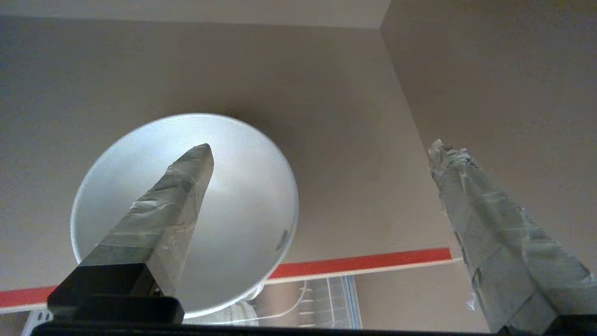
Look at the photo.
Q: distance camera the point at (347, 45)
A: 33 cm
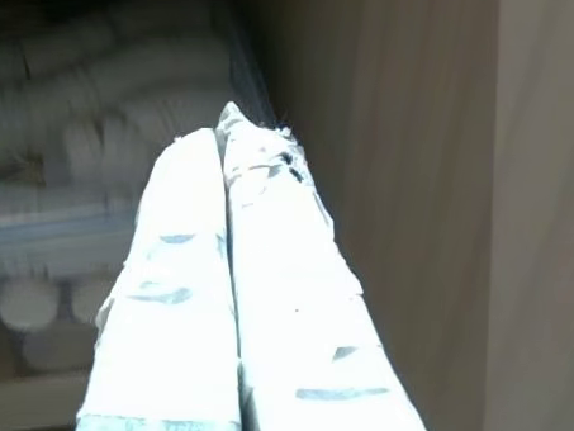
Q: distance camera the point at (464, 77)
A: 43 cm
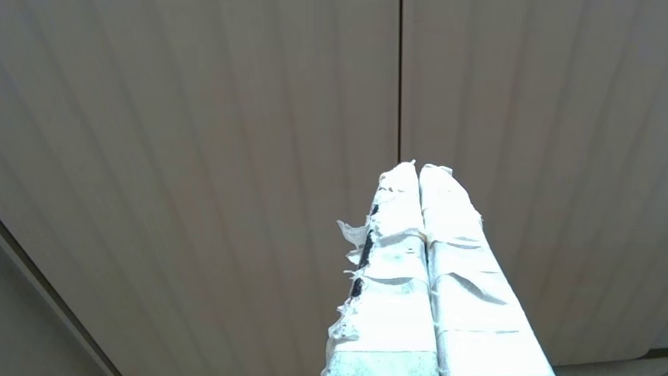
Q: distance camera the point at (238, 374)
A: 76 cm
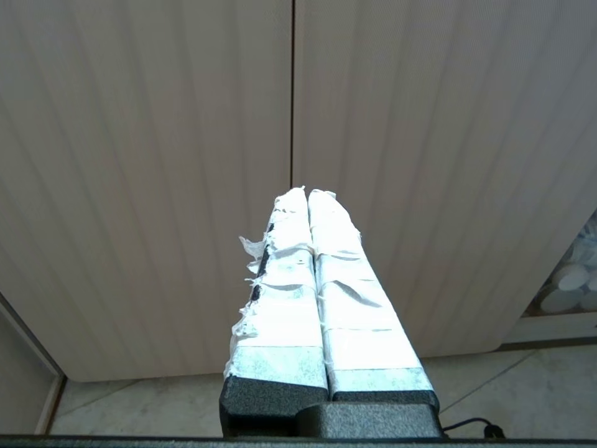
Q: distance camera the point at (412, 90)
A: 42 cm
